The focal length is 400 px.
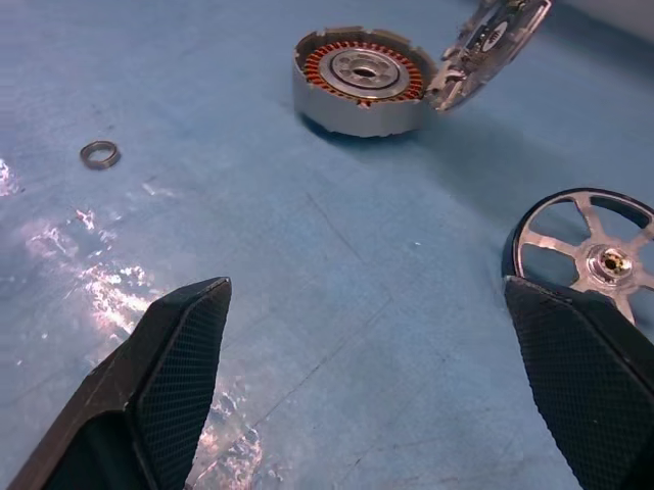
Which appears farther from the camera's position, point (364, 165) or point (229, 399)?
point (364, 165)

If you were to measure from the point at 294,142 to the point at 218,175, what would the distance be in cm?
5.6

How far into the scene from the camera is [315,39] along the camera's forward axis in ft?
0.912

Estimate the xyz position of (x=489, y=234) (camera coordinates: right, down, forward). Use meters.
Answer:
(0.096, -0.006, 0.232)

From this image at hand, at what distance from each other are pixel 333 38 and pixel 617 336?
27.2cm

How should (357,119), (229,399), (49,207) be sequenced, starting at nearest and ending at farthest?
(229,399), (49,207), (357,119)

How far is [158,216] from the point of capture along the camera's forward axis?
21.6 cm

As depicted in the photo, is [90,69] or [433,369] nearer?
[433,369]

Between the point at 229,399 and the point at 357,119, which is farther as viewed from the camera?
the point at 357,119

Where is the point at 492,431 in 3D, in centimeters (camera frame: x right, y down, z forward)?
(7.1, 7.8, 16.7)

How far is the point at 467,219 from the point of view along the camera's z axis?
23.7 centimetres

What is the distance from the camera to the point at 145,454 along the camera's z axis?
62 mm

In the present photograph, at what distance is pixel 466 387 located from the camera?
0.178 meters

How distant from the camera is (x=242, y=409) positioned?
0.165m

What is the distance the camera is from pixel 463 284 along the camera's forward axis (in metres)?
0.209

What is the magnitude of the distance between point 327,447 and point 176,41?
0.318 m

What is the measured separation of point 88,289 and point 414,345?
154 mm

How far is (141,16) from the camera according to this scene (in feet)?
1.117

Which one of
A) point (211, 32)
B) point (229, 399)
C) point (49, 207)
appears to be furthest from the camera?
point (211, 32)

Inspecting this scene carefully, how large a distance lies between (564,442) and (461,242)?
15.7 cm

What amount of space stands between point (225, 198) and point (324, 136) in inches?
3.30

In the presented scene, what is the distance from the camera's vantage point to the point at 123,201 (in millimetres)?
219

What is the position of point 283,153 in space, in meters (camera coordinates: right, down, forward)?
(-0.025, -0.058, 0.255)
